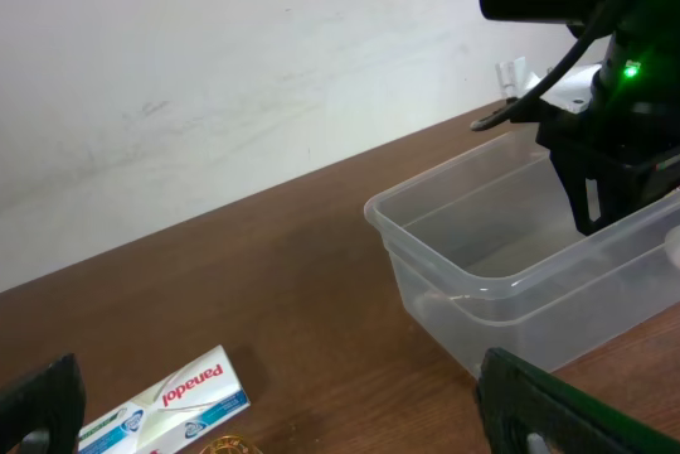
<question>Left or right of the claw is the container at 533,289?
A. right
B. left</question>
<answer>A</answer>
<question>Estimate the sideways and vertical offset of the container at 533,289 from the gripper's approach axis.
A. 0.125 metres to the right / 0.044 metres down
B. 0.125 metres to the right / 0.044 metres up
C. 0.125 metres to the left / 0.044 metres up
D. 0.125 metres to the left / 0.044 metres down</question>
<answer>A</answer>
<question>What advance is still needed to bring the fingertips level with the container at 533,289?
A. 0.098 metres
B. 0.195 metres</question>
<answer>A</answer>
